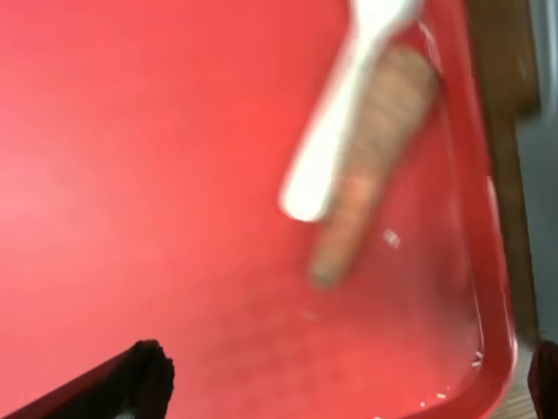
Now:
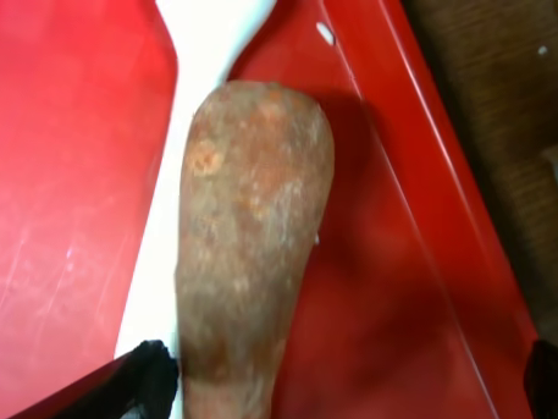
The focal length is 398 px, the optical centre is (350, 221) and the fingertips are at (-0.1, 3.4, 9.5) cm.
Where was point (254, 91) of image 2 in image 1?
[416, 56]
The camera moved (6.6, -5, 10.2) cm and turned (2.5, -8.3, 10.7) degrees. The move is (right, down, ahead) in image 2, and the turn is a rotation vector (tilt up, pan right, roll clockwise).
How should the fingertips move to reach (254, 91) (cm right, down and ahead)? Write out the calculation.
Same point in image 1: (416, 56)
Lens distortion: small
Corrected for the turn = (416, 56) rotated by (-2.5, 8.3, -10.7) degrees = (444, 57)
Shift in x = 444 − 254 = 190 px
Pixels from centre = 444 − 350 = 94 px
Depth = (focal length × move right − pixels from centre × move ahead) / shift = (398 × 6.6 − 94 × 10.2) / 190 = (2626.8 − 958.8) / 190 = 1668 / 190 = 8.8 cm
Right of the camera = (x − centre x) × depth / focal length = (254 − 350) × 8.8 / 398 = -2.1 cm
Down from the camera = (y − centre y) × depth / focal length = (91 − 221) × 8.8 / 398 = -2.9 cm
Offset = (right, down, depth) − fingertips = (-2.1, -2.9, 8.8) − (-0.1, 3.4, 9.5) = (-2.0, -6.3, -0.7) cm
Between the fingers? no
